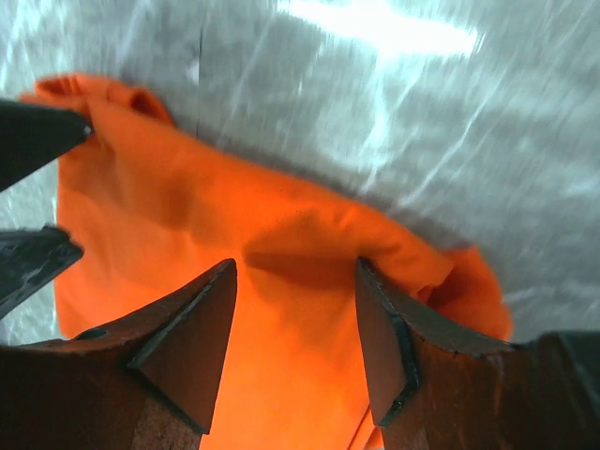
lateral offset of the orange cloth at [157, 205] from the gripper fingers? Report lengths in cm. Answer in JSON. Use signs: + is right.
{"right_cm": -6.5}

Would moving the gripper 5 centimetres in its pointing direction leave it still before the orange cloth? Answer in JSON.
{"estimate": false}

